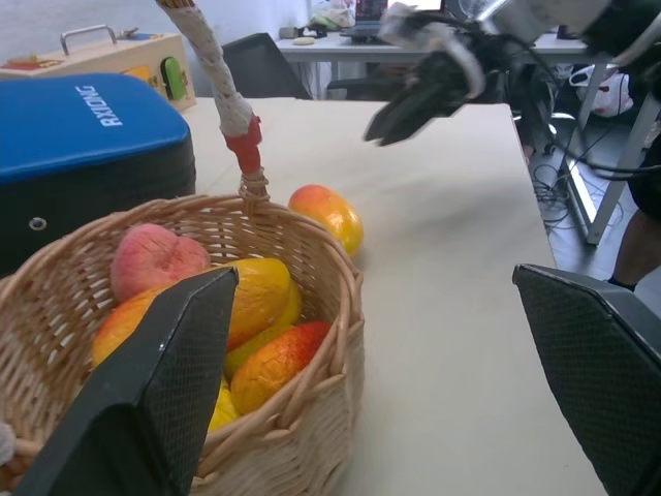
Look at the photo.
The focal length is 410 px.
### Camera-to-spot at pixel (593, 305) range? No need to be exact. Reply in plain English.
Roughly 7cm from the viewpoint.

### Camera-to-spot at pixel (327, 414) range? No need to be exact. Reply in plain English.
Roughly 18cm from the viewpoint.

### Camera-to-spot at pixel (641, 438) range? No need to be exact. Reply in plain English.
Roughly 6cm from the viewpoint.

